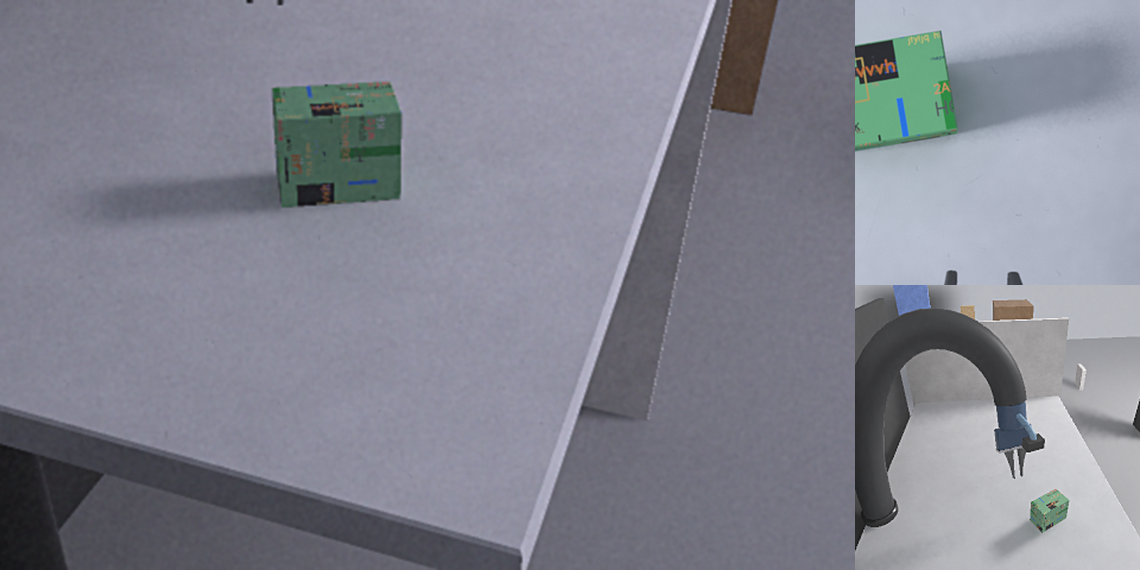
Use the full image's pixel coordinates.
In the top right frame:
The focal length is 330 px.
Approach-axis distance from fingertips to the box at (864, 96), please. No need to be exact. Answer: about 2 in
Which way and how far, horizontally and vertically, to line the fingers up with the box at (864, 96)? No need to be exact. Answer: 2 in to the left, 2 in up
